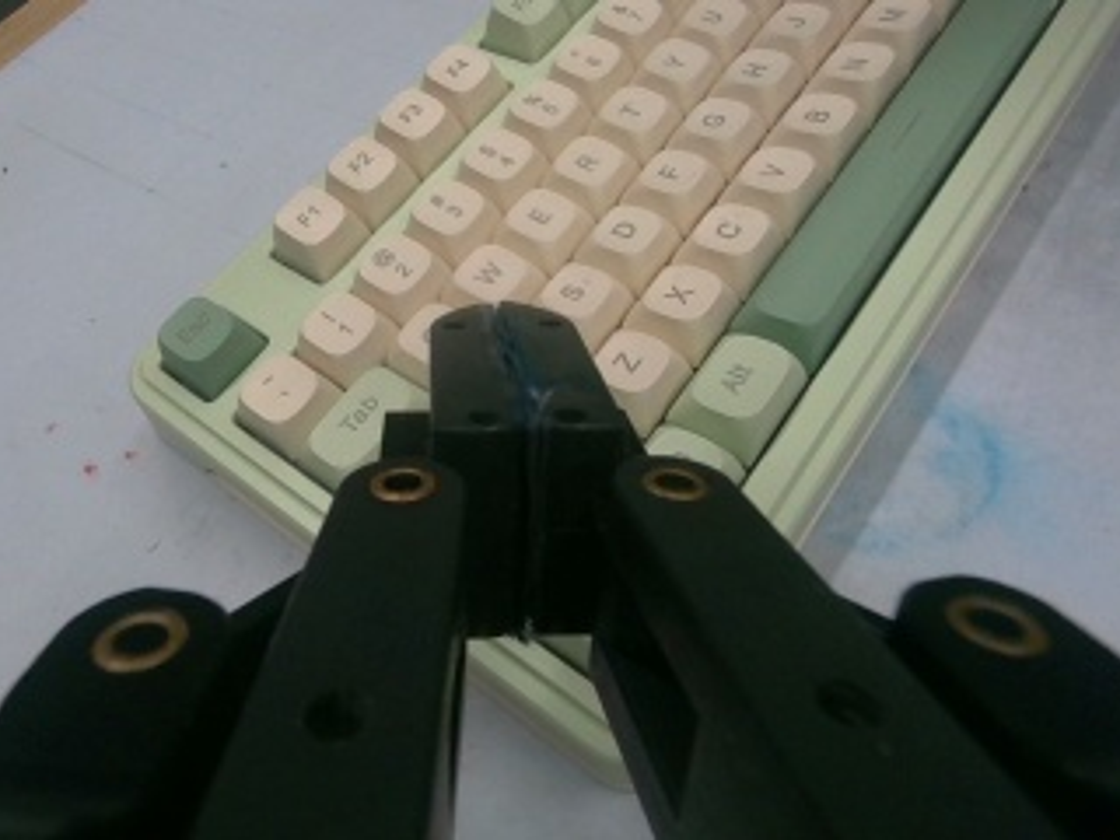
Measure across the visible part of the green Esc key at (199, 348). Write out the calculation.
Actual size ≈ 1.9 cm
Edges: (173, 375), (233, 316)
Apparent size = sqrt((233 - 173)^2 + (375 - 316)^2) = 84 px
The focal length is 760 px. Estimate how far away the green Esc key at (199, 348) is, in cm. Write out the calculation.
Distance = focal length * actual size / apparent size = 760 * 1.9 / 84 = 17.2 cm
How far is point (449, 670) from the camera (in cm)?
5.6
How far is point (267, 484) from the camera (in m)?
0.16
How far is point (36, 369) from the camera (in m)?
0.23
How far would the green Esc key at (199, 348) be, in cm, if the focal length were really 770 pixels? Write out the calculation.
Distance = focal length * actual size / apparent size = 770 * 1.9 / 84 = 17.4 cm
